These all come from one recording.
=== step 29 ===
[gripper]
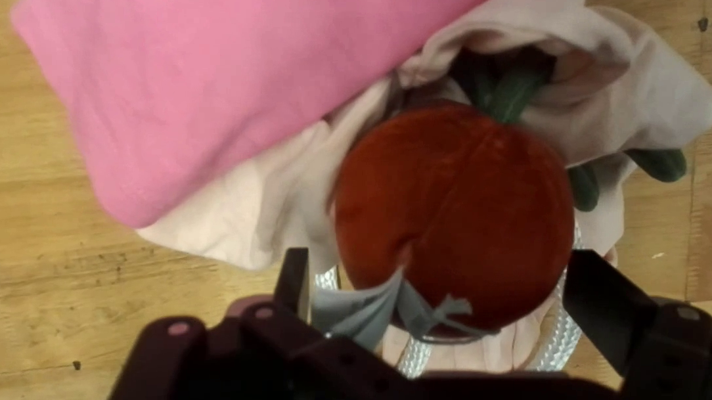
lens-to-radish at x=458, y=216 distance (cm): 13
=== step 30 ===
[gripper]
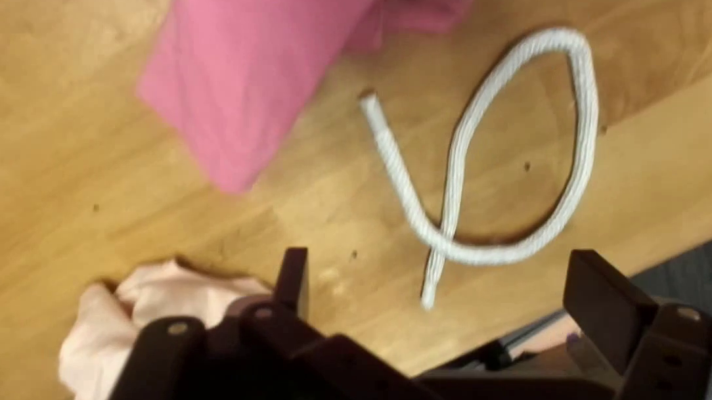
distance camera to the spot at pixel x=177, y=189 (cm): 38
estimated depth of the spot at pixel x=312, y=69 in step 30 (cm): 25
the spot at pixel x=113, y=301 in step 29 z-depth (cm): 28
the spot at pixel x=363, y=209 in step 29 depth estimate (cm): 14
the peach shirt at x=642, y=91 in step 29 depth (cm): 15
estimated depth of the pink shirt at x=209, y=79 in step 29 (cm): 16
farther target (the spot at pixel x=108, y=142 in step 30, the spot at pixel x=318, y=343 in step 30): spot at pixel x=108, y=142 in step 30
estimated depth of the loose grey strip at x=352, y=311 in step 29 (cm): 13
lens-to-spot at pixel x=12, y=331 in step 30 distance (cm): 42
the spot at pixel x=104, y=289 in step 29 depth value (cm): 28
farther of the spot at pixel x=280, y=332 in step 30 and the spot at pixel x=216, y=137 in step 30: spot at pixel x=216, y=137 in step 30
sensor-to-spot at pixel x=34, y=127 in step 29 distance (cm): 25
